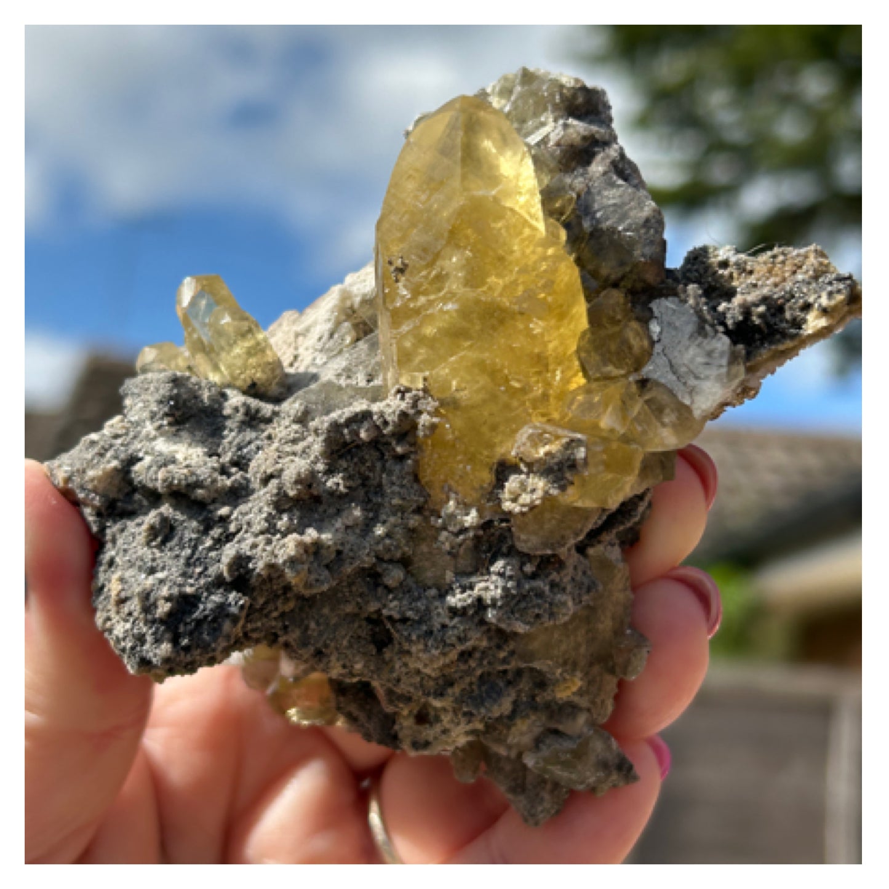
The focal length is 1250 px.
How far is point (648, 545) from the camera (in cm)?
20.0
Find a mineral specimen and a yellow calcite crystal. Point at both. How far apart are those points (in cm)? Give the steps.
Mineral specimen: pixel (447, 449), depth ≈ 16.5 cm
Yellow calcite crystal: pixel (511, 327), depth ≈ 16.4 cm
Difference across the image ≈ 1.8 cm
Depth difference = 16.5 - 16.4 = 0.1 cm
Straight-line distance = √(difference across the image² + depth difference²) = √(1.8² + 0.1²) = 1.8 cm
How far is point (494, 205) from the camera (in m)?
0.162
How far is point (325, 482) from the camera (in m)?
0.163
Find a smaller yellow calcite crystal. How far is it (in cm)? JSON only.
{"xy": [226, 338], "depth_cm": 17.9}
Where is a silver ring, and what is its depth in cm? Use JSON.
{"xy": [379, 827], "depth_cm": 21.3}
